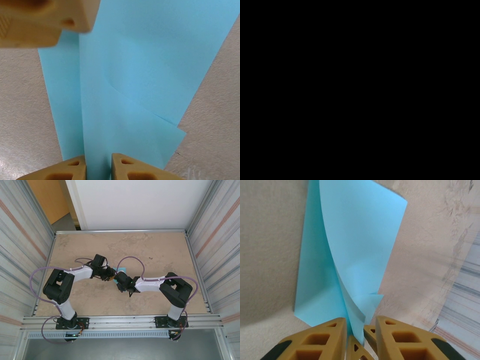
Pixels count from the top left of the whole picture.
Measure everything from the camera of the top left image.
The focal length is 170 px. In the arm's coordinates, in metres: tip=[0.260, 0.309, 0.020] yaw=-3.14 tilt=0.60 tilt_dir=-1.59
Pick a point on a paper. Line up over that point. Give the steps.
Paper: at (135, 83)
Where the gripper would land: (100, 161)
Gap right in the image ≈ 0.021 m
Gap up in the image ≈ 0.045 m
Image right, in the arm's axes = (cos(yaw), sin(yaw)) = (cos(-3.14), sin(-3.14)) = (-1.000, -0.002)
Image up, in the arm's axes = (-sin(yaw), cos(yaw)) = (0.002, -1.000)
Move = gap right × image right + gap up × image up = 0.021 × (-1.000, -0.002) + 0.045 × (0.002, -1.000) = (-0.021, -0.045) m
Target = tip + move = (0.260, 0.309) + (-0.021, -0.045) = (0.239, 0.264) m
Length of the move = √((-0.021)² + (-0.045)²) = 0.050 m
Lined up already (within 0.02 m)? 0.050 ≥ 0.02, so no
